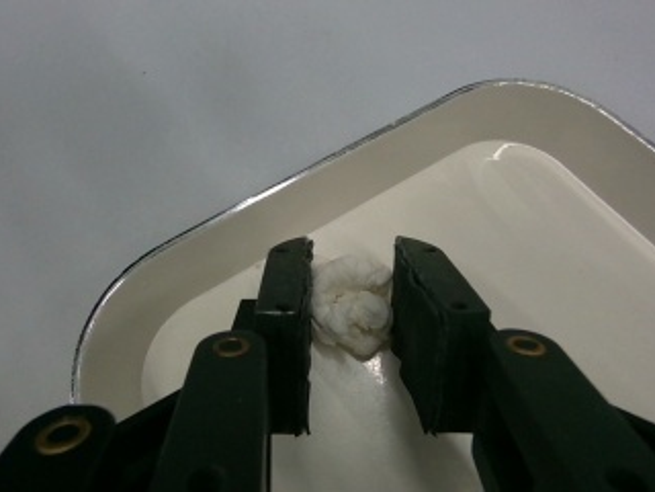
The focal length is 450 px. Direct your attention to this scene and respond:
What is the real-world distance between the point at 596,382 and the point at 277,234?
84 millimetres

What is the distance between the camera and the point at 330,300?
0.298 ft

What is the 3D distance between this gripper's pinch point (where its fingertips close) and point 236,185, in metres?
0.05

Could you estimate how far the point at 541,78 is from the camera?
0.15 metres

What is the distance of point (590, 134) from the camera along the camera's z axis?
124 mm

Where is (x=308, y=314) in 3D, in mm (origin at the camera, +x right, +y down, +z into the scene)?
(-4, 13, 82)

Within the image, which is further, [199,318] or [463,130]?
[463,130]

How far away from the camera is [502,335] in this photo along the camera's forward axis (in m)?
0.07

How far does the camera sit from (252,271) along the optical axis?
0.12m

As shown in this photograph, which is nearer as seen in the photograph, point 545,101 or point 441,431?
point 441,431

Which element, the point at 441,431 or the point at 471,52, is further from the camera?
the point at 471,52

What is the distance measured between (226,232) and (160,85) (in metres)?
0.08

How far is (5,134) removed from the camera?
14.7cm

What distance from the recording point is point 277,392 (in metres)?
0.07

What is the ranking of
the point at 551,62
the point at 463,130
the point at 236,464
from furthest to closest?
the point at 551,62
the point at 463,130
the point at 236,464

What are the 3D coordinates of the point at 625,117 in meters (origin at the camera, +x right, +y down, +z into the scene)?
(0.096, -0.041, 0.145)

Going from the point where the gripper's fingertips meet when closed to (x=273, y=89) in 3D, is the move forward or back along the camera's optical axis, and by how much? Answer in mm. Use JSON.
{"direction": "forward", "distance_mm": 42}

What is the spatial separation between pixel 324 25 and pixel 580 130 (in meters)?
0.10

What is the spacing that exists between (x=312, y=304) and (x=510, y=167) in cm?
8.1

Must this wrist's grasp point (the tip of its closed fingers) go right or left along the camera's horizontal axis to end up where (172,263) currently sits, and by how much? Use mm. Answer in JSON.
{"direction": "left", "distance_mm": 43}

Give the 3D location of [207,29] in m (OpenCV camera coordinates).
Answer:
(-0.047, -0.084, 0.171)

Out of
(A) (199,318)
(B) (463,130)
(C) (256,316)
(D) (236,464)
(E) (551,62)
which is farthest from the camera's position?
(E) (551,62)

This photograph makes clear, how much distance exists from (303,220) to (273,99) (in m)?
0.06

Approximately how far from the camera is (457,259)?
0.12 m

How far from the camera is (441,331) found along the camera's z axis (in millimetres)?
70

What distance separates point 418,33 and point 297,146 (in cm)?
6.9

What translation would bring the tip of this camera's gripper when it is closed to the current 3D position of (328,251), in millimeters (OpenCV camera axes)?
(-5, -5, 9)
